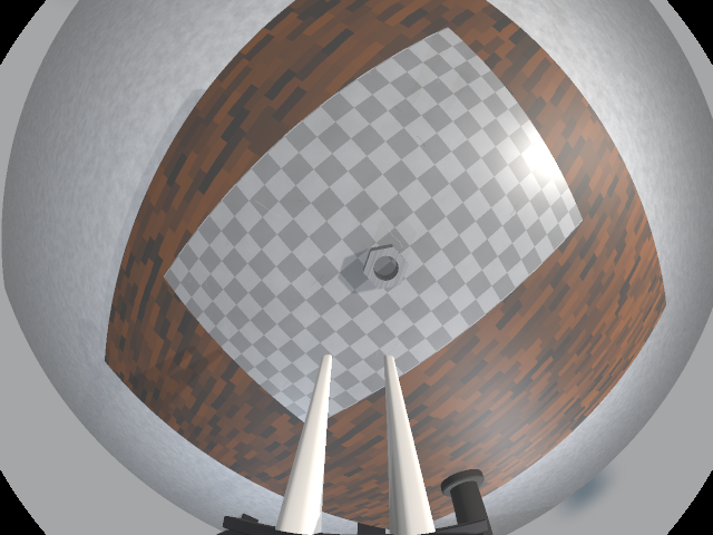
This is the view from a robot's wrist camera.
Question: What's the distance from my viewpoint to the nut at pixel (x=391, y=276)?
Answer: ~253 millimeters.

Question: Depth reading at the spot at pixel (x=598, y=252)?
Answer: ~249 millimeters.

Question: Distance from the nut at pixel (x=391, y=276) to the spot at pixel (x=96, y=359)?
Answer: ~2368 millimeters.

Question: Relative to the camera, is the spot at pixel (x=96, y=359) nearer than the spot at pixel (x=441, y=75)?
Answer: No.

Question: Nearer to camera: the spot at pixel (x=91, y=341), or the spot at pixel (x=222, y=301)?
Answer: The spot at pixel (x=222, y=301).

Question: For the log: distance between the spot at pixel (x=598, y=252) and the spot at pixel (x=441, y=75)?
Answer: ~320 millimeters.

Question: Measure the straight-line distance from the spot at pixel (x=222, y=301) to the spot at pixel (x=410, y=244).
Answer: ~230 millimeters.

